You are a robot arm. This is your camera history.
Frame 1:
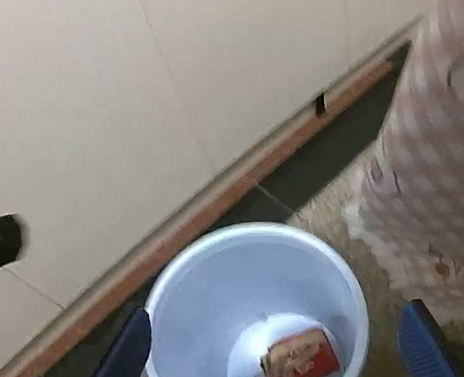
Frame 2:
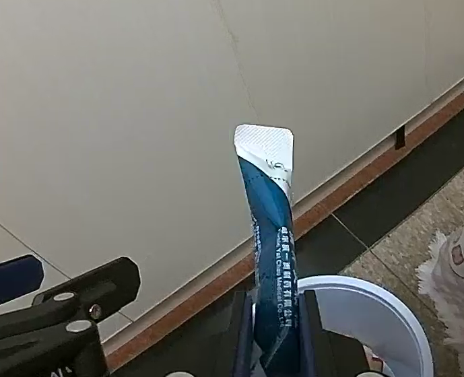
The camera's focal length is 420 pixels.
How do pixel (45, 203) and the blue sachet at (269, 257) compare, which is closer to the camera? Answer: The blue sachet at (269, 257) is closer to the camera.
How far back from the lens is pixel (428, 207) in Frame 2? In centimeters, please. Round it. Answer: I'd say 77 centimeters.
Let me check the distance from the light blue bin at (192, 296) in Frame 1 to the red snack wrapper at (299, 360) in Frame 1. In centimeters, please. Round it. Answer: About 21 centimeters, straight-line.
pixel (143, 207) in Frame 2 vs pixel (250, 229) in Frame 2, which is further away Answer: The more distant is pixel (250, 229) in Frame 2.
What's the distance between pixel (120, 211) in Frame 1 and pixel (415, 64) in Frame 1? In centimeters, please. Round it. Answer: It comes to 56 centimeters.
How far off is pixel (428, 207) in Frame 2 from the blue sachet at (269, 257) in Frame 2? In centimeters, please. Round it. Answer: Looks like 75 centimeters.
